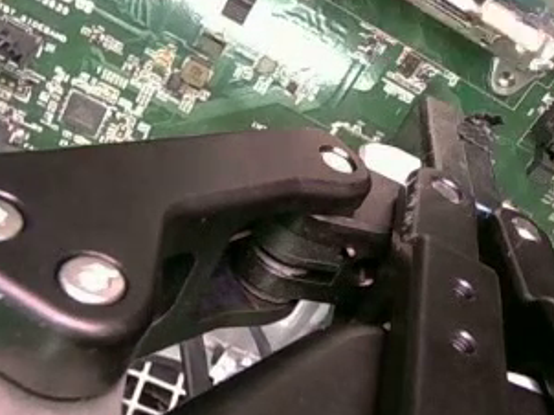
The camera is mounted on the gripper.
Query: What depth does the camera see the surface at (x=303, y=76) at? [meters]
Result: 0.209 meters
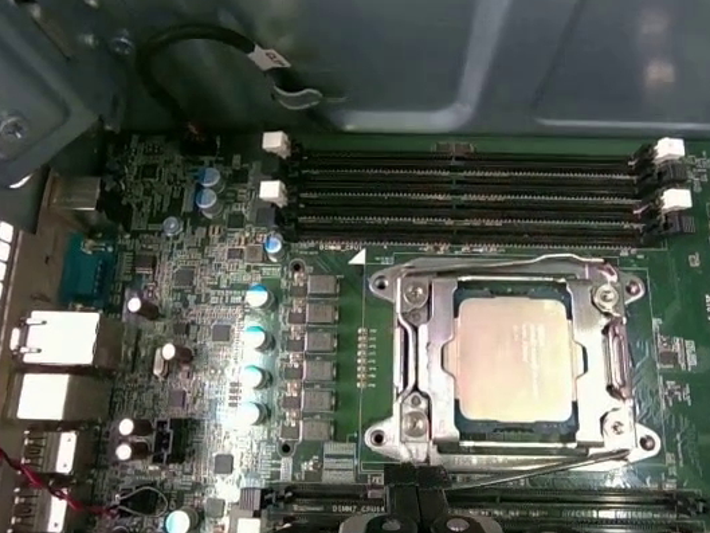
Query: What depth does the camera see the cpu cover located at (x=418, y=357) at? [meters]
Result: 0.186 meters
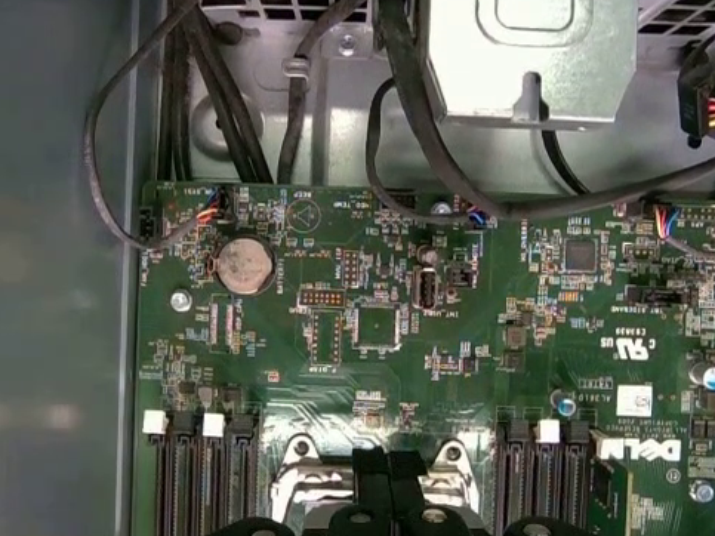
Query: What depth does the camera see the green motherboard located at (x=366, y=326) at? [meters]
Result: 0.217 meters
